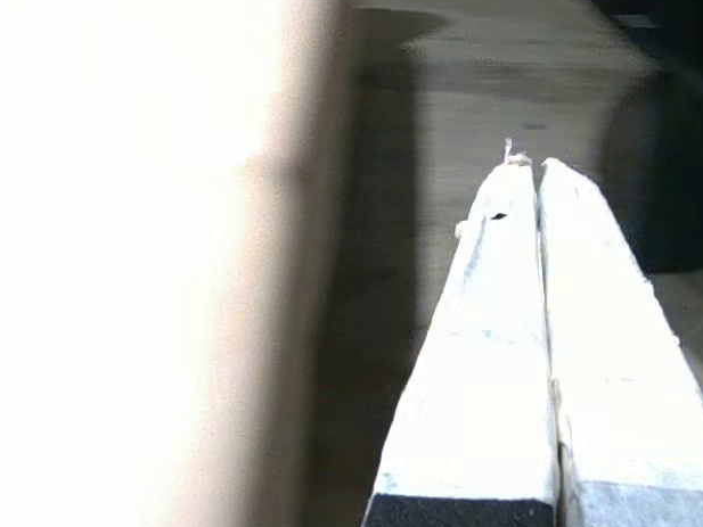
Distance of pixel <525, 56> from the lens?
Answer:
54.8in
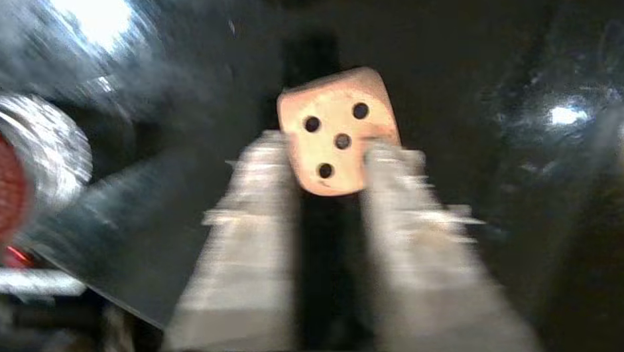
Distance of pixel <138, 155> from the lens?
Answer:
9.5in
